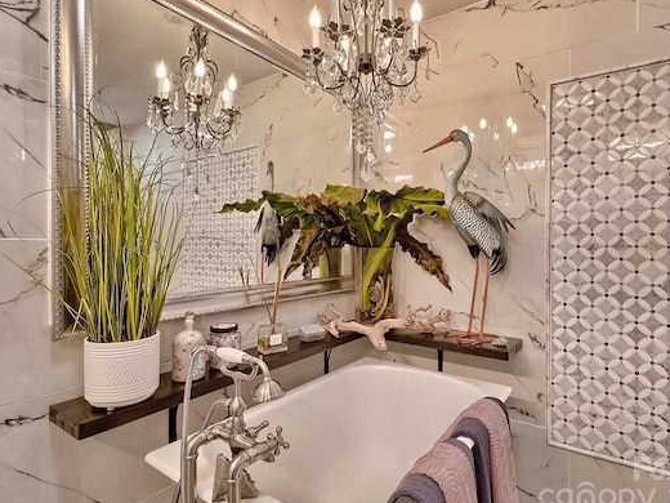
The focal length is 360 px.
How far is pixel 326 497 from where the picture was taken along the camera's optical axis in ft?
4.75

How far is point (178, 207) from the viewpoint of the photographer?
1.30 m

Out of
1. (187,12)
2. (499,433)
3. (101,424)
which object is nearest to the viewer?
(101,424)

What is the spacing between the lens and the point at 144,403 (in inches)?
39.7

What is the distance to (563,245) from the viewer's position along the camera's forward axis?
1.57m

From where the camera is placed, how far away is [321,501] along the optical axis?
1422 millimetres

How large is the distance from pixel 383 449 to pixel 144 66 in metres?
1.79

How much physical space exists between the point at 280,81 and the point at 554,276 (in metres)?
1.55

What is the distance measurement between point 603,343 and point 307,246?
1329mm

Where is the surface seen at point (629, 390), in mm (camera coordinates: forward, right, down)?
(1428, 1216, 571)

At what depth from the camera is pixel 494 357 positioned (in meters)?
1.53

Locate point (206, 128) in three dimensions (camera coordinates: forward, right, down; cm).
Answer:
(143, -48, -47)

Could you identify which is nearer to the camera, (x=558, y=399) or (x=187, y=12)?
(x=187, y=12)

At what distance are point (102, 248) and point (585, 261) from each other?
1.78 m

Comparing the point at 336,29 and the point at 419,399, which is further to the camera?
the point at 419,399

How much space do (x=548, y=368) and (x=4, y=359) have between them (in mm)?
1932

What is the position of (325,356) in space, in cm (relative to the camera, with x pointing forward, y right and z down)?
(187, -5, 54)

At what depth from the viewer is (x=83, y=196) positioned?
1043 millimetres

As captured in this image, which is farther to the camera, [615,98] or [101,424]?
[615,98]

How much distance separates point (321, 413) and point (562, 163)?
152 centimetres

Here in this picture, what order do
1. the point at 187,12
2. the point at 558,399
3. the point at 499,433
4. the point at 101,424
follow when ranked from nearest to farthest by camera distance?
the point at 101,424 → the point at 499,433 → the point at 187,12 → the point at 558,399

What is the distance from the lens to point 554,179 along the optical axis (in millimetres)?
1595

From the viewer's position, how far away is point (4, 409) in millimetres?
932
